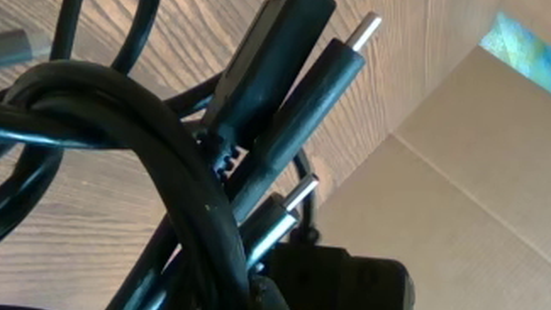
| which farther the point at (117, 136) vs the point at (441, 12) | The point at (441, 12) |
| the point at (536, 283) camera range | 34.1 inches |
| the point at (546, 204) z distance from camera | 35.0 inches |
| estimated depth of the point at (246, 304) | 3.3 inches |
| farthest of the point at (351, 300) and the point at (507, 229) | The point at (507, 229) |
